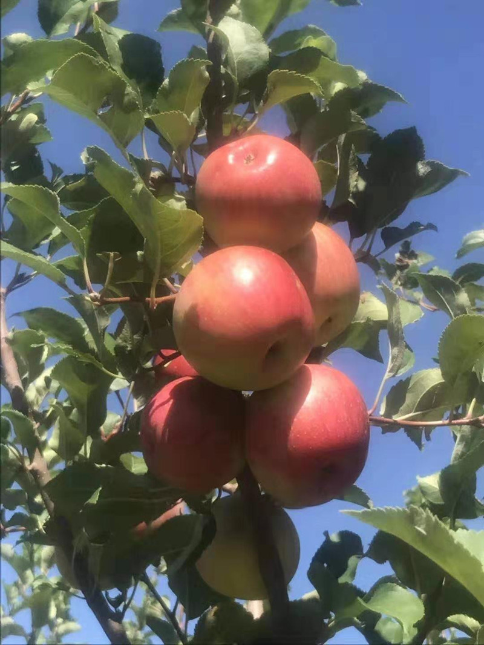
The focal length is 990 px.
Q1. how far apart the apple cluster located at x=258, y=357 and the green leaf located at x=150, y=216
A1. ~102 mm

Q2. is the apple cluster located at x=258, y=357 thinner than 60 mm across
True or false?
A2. false

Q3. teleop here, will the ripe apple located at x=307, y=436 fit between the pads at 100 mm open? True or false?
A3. true

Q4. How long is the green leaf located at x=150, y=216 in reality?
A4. Roughly 86 mm.

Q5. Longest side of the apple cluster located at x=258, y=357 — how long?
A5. Best guess, 263 mm.

